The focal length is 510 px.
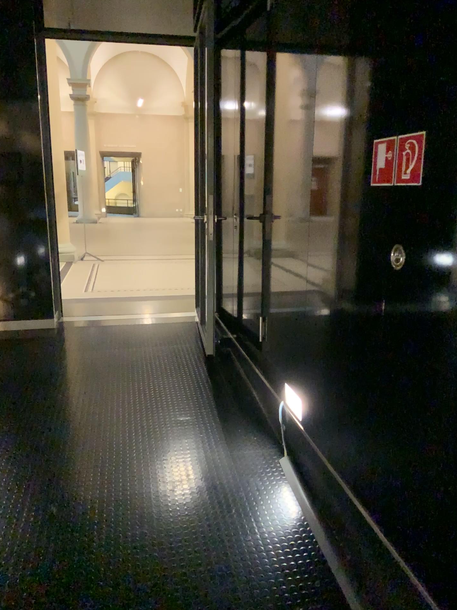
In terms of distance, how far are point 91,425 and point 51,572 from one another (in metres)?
1.10

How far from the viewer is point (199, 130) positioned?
13.5 ft

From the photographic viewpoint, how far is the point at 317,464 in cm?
241

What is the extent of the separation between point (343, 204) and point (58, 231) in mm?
3489

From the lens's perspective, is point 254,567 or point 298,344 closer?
point 254,567

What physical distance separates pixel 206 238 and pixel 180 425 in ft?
5.95

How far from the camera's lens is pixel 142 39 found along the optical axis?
4437 mm

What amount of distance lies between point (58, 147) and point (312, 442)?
3.71 meters

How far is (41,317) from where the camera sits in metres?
4.81

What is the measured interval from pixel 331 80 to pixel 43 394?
101 inches

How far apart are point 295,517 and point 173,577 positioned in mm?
613

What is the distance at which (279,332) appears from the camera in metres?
2.89

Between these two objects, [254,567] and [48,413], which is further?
[48,413]

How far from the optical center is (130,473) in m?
2.55

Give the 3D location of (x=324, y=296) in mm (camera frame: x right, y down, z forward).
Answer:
(418, -38, 2218)

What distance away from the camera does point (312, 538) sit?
7.02 feet

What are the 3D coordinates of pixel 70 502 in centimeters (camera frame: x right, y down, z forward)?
(-72, 90, 233)

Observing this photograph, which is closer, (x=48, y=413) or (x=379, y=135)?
(x=379, y=135)

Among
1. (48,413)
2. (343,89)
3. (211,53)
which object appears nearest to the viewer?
(343,89)

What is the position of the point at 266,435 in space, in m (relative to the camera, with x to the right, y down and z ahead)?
(0.22, 0.75, 2.93)

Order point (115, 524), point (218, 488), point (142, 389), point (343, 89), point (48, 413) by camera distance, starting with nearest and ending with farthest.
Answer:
point (343, 89) < point (115, 524) < point (218, 488) < point (48, 413) < point (142, 389)

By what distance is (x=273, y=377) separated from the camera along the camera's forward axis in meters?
3.00

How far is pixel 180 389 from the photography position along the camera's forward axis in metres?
3.55
